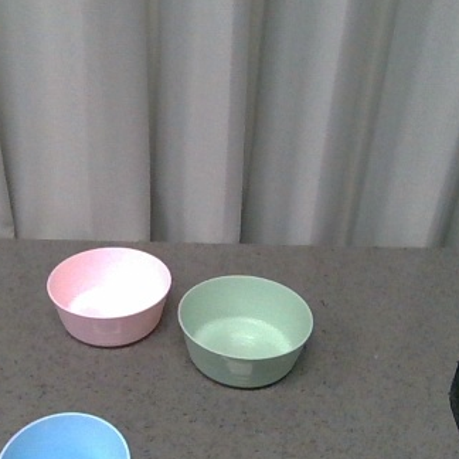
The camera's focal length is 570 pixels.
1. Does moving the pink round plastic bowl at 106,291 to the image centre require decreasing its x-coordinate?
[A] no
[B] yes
[A] no
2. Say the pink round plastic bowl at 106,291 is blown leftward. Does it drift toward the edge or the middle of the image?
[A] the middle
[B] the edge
[B] the edge
